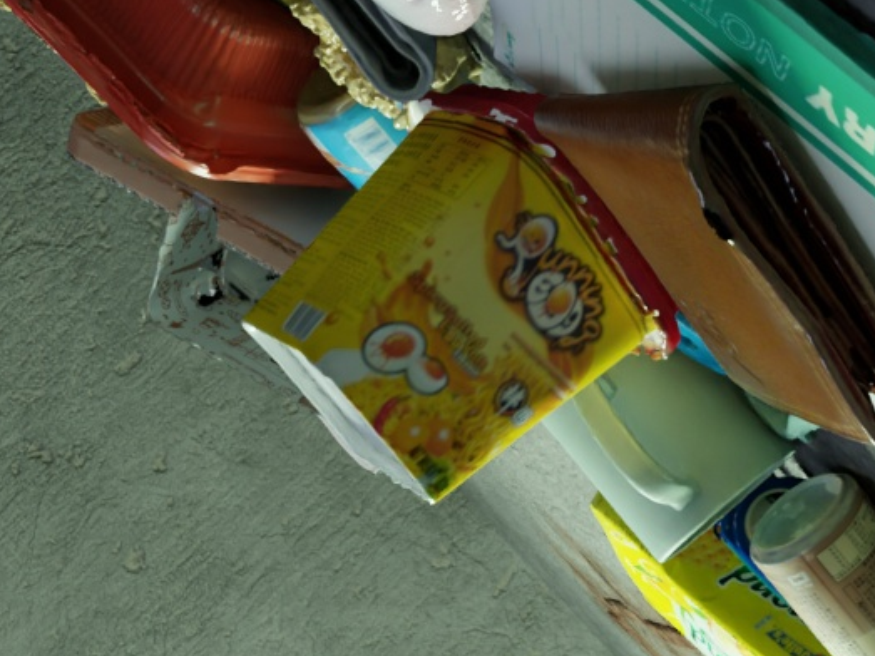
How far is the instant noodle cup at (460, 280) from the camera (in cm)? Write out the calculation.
Edge pixels: (322, 423), (607, 210)
Physical span ≈ 13.0 cm
Span in pixels = √((607 − 322)² + (423 − 210)²) = 356 px
Focal length ≈ 1540 px
Distance from the camera = focal length × physical span / span in pixels = 1540 × 13.0 / 356 = 56.2 cm
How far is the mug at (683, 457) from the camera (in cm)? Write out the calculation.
Edge pixels: (607, 370), (725, 513)
Physical span ≈ 8.3 cm
Span in pixels = √((725 − 607)² + (513 − 370)²) = 185 px
Distance from the camera = focal length × physical span / span in pixels = 1540 × 8.3 / 185 = 69.1 cm
